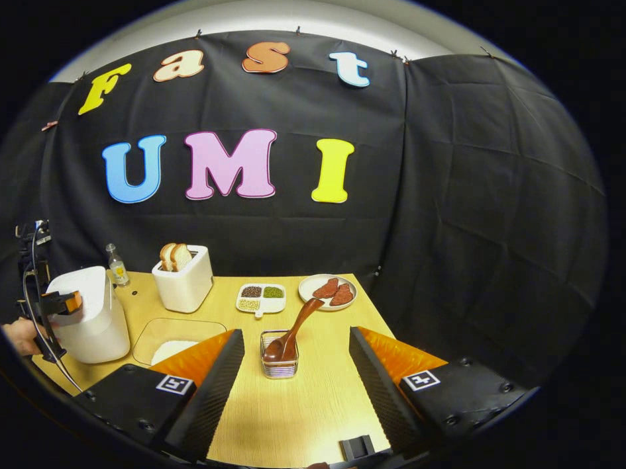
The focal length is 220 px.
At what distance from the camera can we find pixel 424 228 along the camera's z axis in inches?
33.22

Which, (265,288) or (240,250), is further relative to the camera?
(240,250)

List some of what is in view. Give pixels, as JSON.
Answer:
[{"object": "clear rice tray", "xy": [170, 336]}, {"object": "wire chopstick holder", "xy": [280, 367]}]

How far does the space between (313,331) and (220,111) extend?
93.8 centimetres

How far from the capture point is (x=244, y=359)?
395 mm

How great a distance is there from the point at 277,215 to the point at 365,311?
529 mm

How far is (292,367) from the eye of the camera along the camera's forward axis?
34.0 cm

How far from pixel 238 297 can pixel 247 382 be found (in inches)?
13.58

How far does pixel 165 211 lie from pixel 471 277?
1.247 meters

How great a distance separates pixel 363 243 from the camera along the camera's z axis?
3.250ft

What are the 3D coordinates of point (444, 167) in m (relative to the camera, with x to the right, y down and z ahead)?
(0.561, -0.319, 0.727)

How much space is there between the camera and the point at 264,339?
39.1cm

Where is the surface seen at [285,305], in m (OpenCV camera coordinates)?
(-0.081, 0.253, 0.627)

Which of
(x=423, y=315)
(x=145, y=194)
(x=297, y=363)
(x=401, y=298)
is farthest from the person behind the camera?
(x=401, y=298)

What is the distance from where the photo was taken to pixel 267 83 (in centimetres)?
65.6

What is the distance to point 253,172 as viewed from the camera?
770 millimetres

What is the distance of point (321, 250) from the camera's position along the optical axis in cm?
94.6

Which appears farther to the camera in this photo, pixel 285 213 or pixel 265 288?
pixel 285 213
